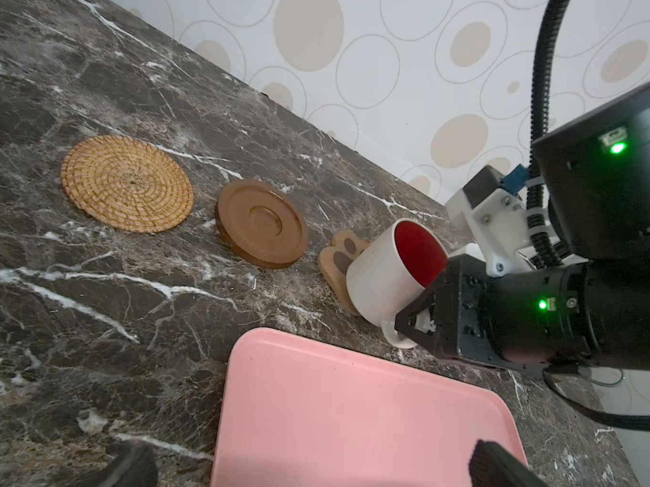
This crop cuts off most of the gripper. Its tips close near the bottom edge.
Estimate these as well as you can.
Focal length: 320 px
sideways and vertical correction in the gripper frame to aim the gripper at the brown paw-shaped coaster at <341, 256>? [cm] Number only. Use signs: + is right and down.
(4.1, 6.6)
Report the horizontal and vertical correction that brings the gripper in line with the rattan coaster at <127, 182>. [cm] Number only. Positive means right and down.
(-16.6, -3.2)
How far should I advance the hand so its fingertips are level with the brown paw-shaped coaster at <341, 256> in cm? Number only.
31.3
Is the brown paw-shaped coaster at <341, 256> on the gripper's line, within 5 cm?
no
